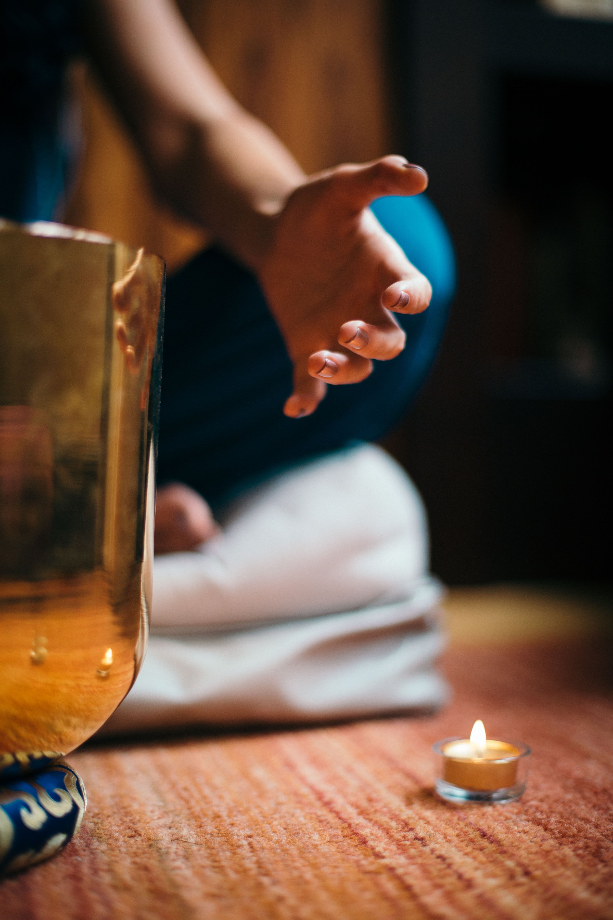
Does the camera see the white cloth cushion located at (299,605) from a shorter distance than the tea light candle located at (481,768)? no
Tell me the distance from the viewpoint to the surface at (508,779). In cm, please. 54.7 cm
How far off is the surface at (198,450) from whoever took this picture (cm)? 77.0 cm
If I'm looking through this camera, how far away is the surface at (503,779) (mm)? 546 mm
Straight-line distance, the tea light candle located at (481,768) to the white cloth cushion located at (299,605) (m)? 0.183 m
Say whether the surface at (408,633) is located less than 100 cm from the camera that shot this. yes
